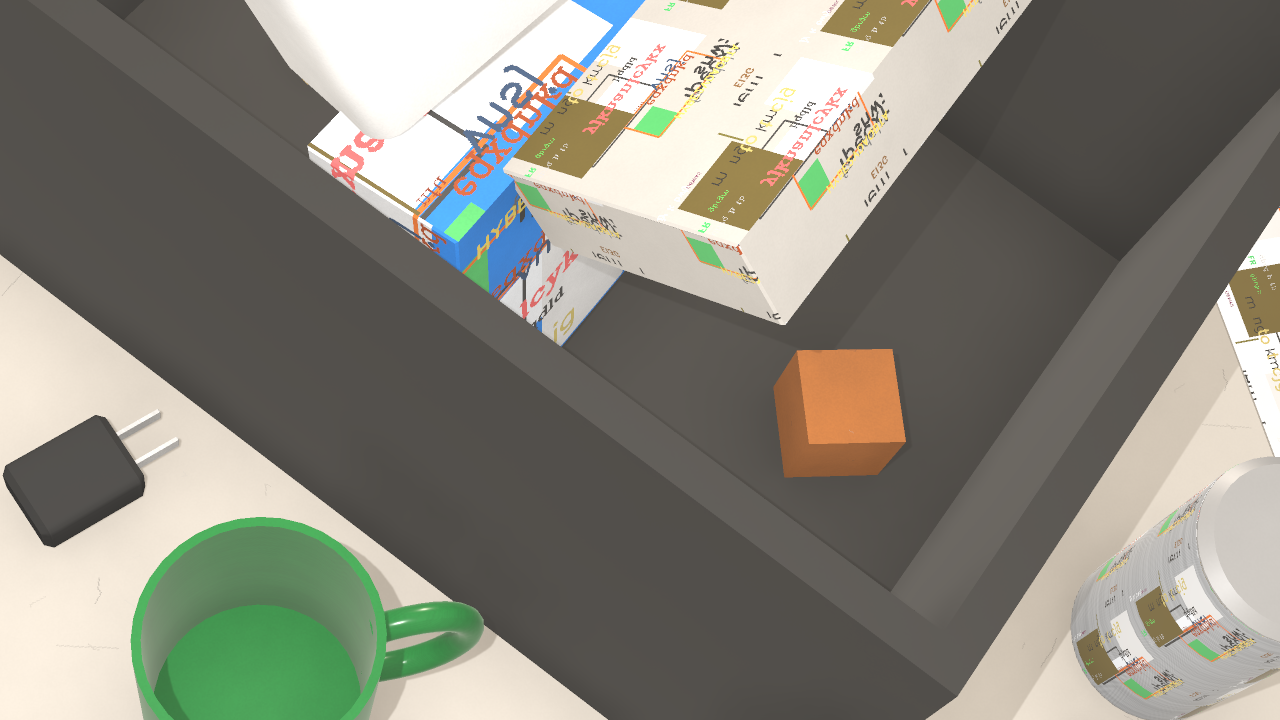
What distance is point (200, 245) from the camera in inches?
24.57

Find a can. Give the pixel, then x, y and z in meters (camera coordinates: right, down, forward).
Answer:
[1189, 602], at (0.185, 0.082, 0.686)

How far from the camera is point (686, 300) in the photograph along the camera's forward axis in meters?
0.805

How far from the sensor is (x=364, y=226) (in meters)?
0.553

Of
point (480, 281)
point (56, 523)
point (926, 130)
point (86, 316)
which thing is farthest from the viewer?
point (86, 316)

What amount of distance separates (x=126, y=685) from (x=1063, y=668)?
34.7 centimetres

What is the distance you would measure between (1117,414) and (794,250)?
0.102m

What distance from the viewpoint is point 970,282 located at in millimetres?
831

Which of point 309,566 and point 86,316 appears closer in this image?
point 309,566

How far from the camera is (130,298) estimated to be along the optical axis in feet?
2.320

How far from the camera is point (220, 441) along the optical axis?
2.467 feet

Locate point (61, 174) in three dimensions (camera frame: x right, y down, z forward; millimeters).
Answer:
(-186, -59, 653)

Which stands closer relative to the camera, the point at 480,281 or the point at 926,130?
the point at 926,130

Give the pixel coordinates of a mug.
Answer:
(278,628)

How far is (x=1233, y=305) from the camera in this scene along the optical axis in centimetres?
166.2

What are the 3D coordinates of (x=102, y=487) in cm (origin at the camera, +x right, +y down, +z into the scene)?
(-19.0, 4.5, 71.8)

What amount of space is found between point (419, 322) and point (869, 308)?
0.297 meters

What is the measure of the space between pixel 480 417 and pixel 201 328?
141mm

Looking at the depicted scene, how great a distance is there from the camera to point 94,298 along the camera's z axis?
73.3 cm
